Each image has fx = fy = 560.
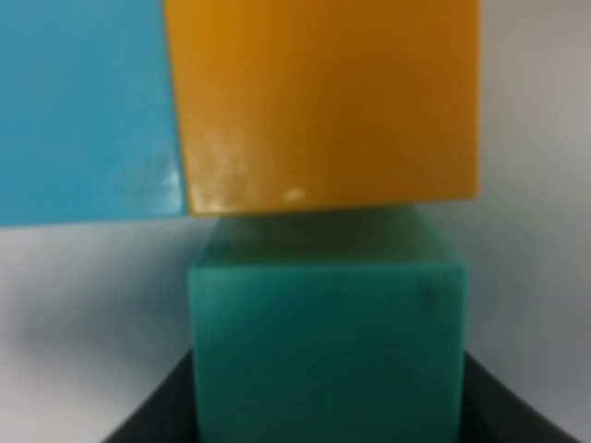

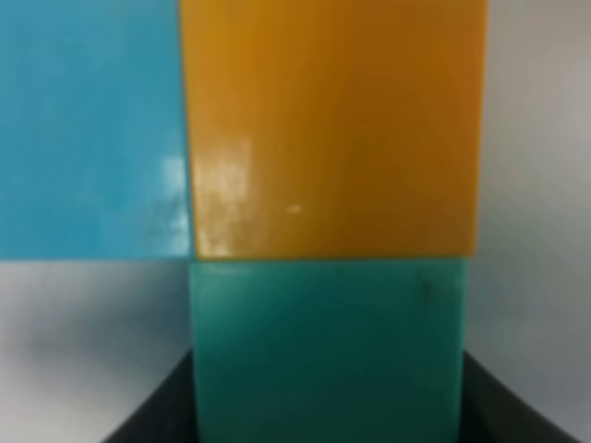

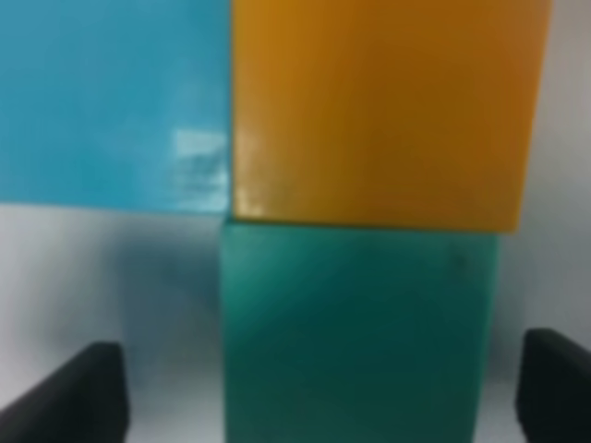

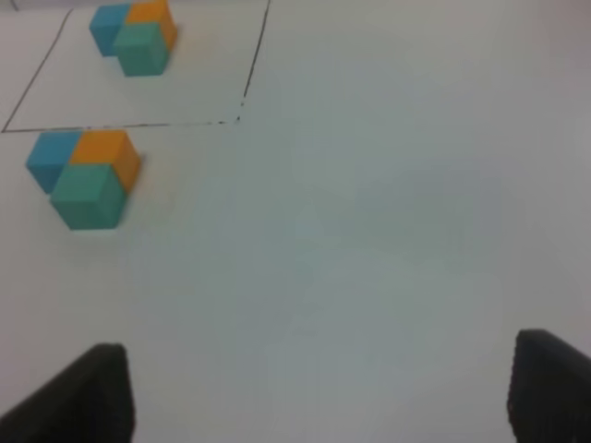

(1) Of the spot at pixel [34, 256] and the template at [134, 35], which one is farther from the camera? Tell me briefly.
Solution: The template at [134, 35], by depth.
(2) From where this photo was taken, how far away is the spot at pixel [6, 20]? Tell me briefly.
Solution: Maybe 71.6 cm.
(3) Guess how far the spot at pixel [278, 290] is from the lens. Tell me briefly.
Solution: Roughly 42.0 cm.
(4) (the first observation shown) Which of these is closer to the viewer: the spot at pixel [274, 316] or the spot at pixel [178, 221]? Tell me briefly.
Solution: The spot at pixel [274, 316], I think.
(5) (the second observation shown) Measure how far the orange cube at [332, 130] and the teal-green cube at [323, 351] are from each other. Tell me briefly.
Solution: About 3.5 cm, straight-line.
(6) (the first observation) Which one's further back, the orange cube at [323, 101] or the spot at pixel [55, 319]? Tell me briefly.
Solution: Farther: the spot at pixel [55, 319]
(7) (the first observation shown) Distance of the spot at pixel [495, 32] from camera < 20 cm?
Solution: yes
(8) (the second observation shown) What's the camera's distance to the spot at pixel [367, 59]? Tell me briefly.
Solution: 8.1 cm, roughly.
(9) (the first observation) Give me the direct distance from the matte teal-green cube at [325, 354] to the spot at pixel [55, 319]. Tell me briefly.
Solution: 6.5 cm or so.
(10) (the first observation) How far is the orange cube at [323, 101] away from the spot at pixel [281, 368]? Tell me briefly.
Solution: approx 4.3 cm
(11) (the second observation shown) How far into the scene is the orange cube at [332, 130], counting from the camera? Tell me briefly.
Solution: Somewhere near 8.3 cm.
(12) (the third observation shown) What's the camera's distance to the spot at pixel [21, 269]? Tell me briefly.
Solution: About 12.5 cm.
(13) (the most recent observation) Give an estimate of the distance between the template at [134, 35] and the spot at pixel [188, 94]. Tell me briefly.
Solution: About 8.4 cm apart.
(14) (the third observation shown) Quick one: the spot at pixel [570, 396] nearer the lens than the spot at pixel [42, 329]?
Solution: yes
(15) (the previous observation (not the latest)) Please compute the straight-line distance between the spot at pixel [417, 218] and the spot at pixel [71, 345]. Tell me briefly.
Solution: roughly 8.6 cm
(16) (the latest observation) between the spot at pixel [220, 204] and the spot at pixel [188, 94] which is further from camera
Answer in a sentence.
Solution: The spot at pixel [188, 94] is further away.
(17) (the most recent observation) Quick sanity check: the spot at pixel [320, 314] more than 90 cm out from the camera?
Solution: no
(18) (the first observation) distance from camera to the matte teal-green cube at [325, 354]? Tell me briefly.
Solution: Roughly 9.1 cm.
